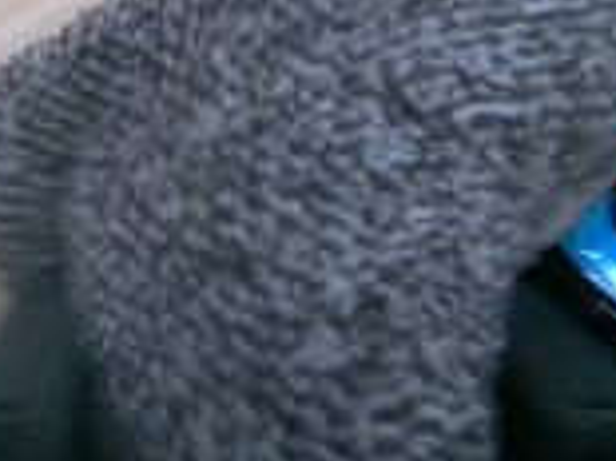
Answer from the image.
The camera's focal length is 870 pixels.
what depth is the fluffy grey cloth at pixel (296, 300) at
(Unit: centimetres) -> 7.6 centimetres
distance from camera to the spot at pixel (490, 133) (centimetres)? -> 8.6 centimetres
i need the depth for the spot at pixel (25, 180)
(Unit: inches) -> 3.7 inches
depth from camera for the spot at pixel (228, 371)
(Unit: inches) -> 3.0 inches
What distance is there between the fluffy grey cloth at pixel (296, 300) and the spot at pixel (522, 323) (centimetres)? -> 2.6 centimetres
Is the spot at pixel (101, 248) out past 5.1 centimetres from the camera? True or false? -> True
